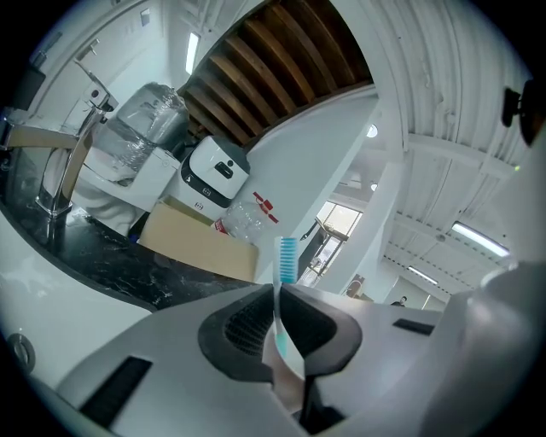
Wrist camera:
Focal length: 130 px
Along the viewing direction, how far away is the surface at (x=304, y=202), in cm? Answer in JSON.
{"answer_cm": 74}
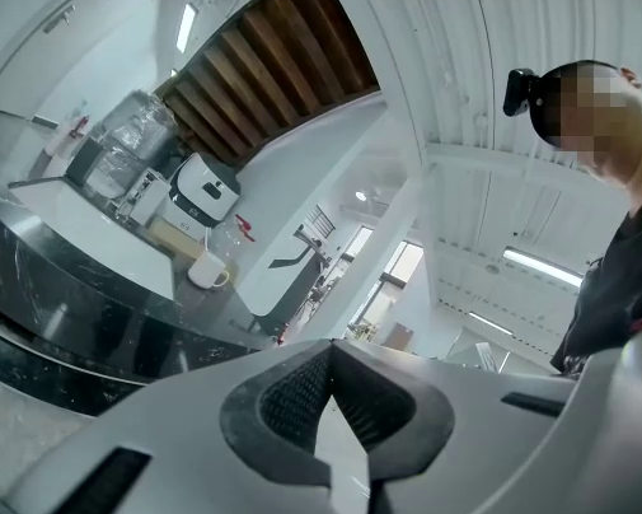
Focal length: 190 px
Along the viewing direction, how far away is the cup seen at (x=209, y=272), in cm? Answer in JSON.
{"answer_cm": 53}
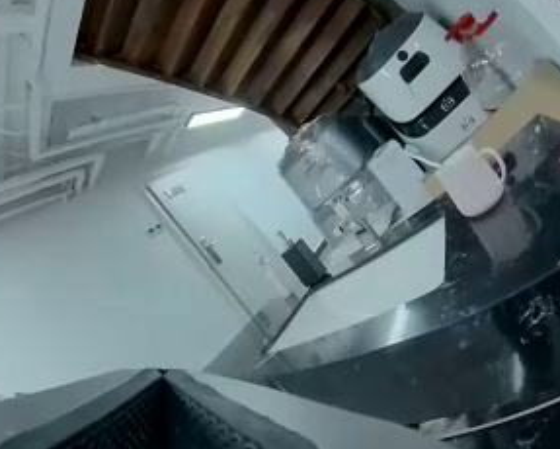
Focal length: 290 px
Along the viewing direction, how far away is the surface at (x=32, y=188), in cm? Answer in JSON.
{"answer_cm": 181}
